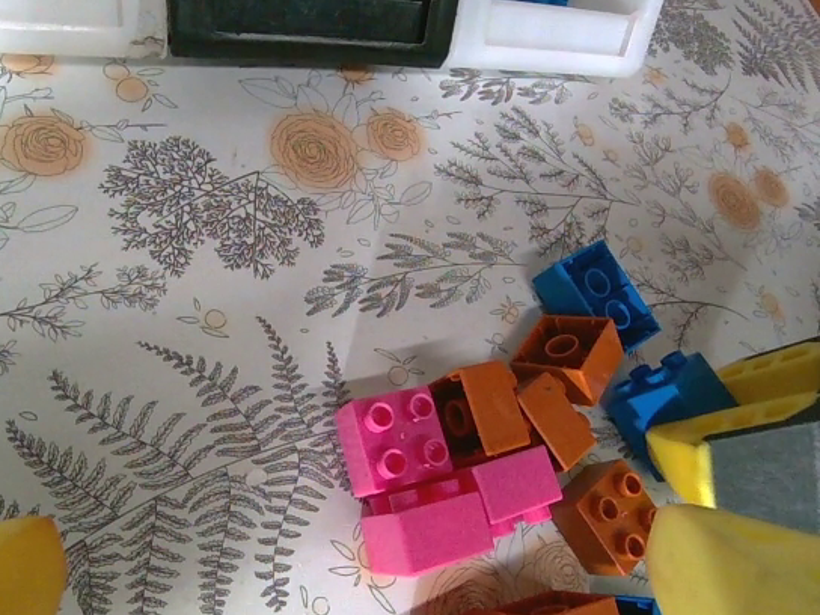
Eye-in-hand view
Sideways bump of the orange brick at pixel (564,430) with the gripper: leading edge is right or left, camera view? right
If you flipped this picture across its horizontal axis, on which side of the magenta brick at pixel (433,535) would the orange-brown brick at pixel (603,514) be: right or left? right
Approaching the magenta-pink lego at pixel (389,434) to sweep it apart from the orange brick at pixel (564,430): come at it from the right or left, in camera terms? right
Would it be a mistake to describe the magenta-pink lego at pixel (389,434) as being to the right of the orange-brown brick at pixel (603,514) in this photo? yes
